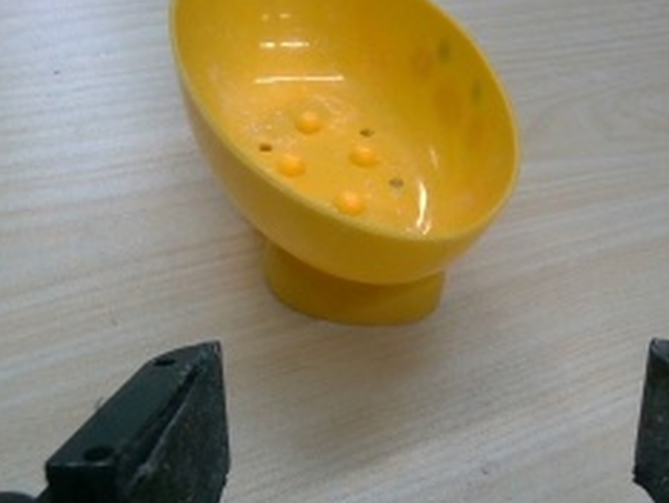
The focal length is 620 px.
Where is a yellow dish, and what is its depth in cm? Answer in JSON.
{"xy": [350, 112], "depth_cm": 18.9}
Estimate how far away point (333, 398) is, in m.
0.160
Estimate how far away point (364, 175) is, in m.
0.176
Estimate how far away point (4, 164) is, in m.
0.189
